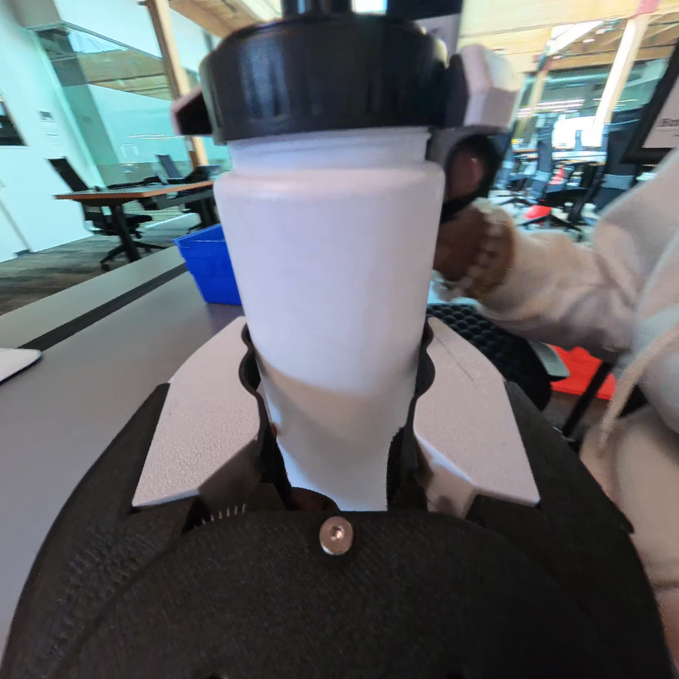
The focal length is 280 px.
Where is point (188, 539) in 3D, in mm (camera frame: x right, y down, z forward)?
(-26, 34, 49)

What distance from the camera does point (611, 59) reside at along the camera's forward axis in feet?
16.114

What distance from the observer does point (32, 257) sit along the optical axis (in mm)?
3578

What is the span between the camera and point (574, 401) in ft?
3.831

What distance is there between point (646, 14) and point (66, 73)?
8596 mm

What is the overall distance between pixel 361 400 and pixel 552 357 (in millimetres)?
451

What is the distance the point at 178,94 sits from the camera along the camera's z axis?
3623 millimetres

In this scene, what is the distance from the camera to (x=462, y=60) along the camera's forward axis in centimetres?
6.5

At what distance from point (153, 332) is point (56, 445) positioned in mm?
184

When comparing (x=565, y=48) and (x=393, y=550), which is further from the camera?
(x=565, y=48)

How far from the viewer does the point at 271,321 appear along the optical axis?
8.7 centimetres

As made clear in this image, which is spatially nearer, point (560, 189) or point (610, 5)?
point (560, 189)

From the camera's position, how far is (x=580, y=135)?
3.787 metres

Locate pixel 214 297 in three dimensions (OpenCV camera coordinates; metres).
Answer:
(-0.197, -0.066, 0.451)

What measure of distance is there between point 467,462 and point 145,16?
286.56 inches

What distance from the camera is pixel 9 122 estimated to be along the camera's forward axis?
3.492 meters

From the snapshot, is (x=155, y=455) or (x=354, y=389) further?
(x=354, y=389)
